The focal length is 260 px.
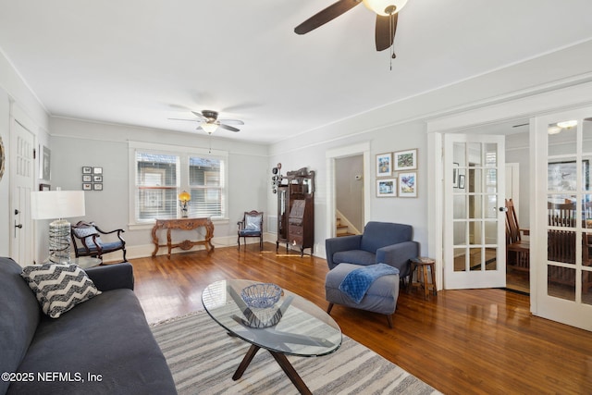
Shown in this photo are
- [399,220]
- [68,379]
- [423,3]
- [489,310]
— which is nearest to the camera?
[68,379]

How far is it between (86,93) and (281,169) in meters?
3.79

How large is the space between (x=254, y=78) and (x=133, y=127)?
3.40 m

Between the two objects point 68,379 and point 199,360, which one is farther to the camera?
point 199,360

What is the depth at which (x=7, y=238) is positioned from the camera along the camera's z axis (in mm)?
2555

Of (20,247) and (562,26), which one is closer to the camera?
(562,26)

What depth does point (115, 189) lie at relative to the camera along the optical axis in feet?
16.1

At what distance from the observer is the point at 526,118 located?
2654 mm

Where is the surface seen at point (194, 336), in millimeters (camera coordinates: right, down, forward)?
(-873, 1196, 2221)

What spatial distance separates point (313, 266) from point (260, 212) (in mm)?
2546

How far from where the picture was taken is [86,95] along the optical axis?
11.4 ft

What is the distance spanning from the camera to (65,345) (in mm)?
1305

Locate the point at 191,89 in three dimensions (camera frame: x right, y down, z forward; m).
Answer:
(-1.33, -1.37, 3.25)

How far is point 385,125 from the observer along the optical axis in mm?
3857

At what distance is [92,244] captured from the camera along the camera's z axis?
408 centimetres

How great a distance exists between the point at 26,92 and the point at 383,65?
420cm

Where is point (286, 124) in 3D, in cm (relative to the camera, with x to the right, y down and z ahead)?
(-18, -139, 489)

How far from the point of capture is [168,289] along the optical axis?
3348mm

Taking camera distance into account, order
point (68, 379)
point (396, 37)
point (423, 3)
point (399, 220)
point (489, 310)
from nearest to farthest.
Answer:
point (68, 379), point (423, 3), point (396, 37), point (489, 310), point (399, 220)

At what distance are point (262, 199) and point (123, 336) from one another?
5383 millimetres

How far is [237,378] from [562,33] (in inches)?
145

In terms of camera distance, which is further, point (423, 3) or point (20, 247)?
point (20, 247)

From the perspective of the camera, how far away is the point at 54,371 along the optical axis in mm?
1115
